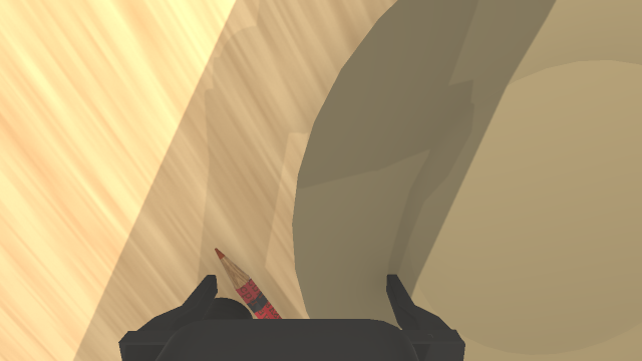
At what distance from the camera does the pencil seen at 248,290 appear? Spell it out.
Six inches.

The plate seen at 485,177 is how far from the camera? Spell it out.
Six inches.

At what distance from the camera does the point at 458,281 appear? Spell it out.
Six inches.

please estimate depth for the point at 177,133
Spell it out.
Five inches.

